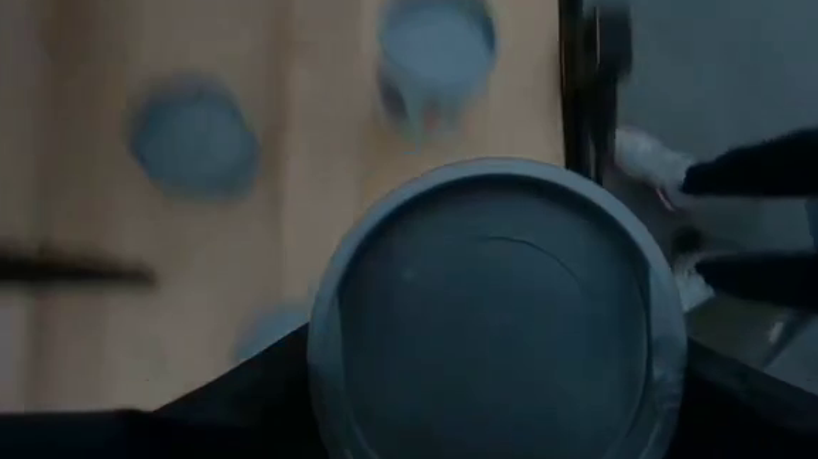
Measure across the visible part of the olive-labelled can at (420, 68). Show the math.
Real size ≈ 6.2 cm
Edge pixels: (379, 68), (491, 68)
Size in the image = 491 - 379 = 112 px
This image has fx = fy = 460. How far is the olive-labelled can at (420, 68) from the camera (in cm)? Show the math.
Depth = focal length * real size / size in the image = 460 * 6.2 / 112 = 25.5 cm
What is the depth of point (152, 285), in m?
0.28
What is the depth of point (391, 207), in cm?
8.8
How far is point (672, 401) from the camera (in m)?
0.08
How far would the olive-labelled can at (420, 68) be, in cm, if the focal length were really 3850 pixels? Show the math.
Depth = focal length * real size / size in the image = 3850 * 6.2 / 112 = 213.1 cm
